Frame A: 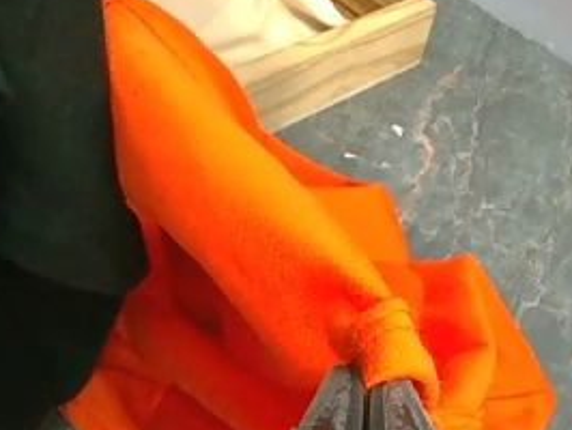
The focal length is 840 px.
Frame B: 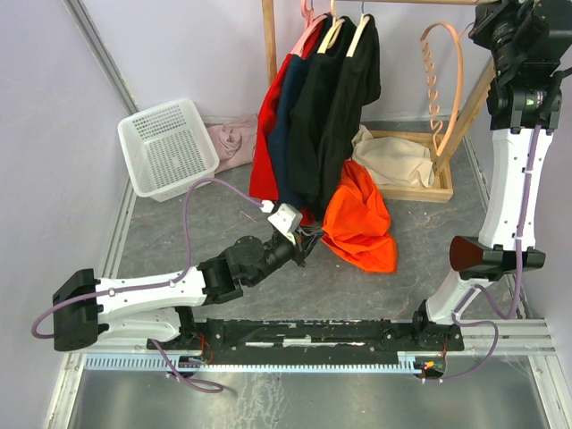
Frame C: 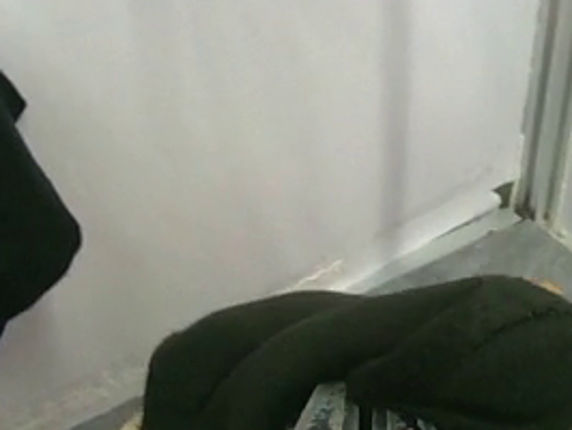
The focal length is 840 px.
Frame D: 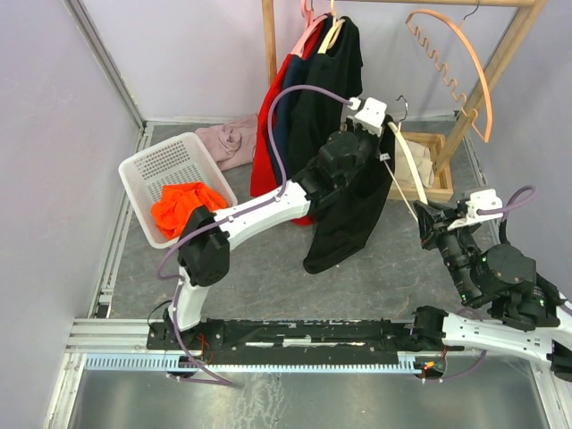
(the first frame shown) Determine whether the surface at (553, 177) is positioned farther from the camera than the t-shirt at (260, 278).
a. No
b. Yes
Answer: b. Yes
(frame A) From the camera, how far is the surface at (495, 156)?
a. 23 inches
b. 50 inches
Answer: a. 23 inches
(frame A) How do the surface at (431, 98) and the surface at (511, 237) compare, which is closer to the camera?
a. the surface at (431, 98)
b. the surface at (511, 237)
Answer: b. the surface at (511, 237)
